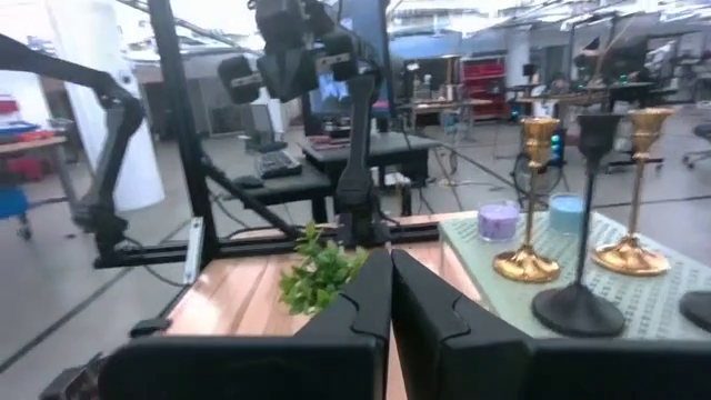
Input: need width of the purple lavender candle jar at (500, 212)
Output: Looks like 49 mm.
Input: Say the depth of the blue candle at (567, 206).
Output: Roughly 459 mm.
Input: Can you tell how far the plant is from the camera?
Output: Looks like 480 mm.
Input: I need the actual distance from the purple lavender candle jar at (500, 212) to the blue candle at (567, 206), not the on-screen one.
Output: Best guess: 83 mm.
